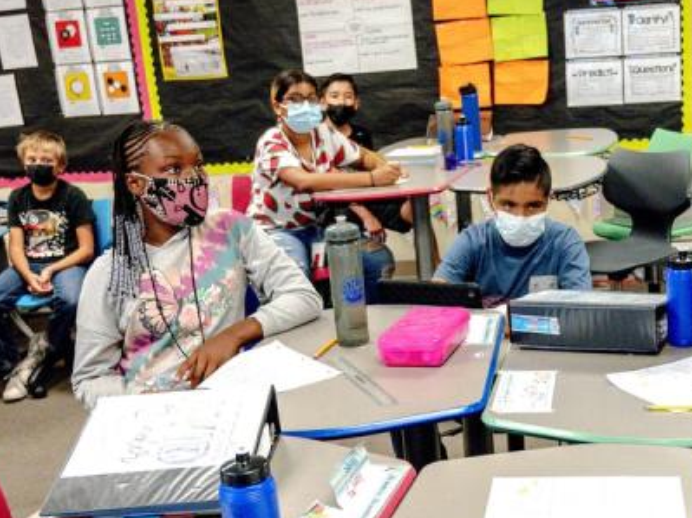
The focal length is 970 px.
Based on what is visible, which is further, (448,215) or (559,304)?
(448,215)

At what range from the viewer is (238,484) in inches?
47.4

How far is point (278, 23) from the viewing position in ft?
18.9

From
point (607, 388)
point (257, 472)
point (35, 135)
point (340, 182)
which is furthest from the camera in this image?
point (35, 135)

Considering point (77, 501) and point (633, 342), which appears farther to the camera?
point (633, 342)

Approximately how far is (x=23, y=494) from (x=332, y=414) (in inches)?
82.9

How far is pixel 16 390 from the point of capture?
4.71 meters

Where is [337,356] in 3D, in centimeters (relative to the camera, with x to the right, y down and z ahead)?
(-2, 23, 229)

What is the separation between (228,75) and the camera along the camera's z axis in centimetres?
588

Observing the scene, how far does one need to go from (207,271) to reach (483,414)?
98cm

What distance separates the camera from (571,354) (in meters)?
2.19

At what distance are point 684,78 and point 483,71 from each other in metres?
1.12

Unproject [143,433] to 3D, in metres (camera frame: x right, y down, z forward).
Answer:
(-0.35, 0.31, 1.73)

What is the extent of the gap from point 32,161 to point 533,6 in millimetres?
2749

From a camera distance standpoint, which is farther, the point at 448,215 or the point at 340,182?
the point at 448,215

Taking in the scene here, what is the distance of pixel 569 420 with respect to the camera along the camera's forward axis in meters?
1.82

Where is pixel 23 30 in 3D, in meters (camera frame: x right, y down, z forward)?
(-1.90, -1.35, 6.13)

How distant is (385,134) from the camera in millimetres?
5796

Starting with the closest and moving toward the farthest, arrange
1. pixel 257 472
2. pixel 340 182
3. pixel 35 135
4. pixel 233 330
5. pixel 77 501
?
1. pixel 257 472
2. pixel 77 501
3. pixel 233 330
4. pixel 340 182
5. pixel 35 135

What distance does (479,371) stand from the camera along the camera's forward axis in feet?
6.83

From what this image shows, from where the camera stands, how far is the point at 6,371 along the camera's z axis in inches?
196

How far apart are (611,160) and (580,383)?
2.75 meters

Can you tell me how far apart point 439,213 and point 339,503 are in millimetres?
4474
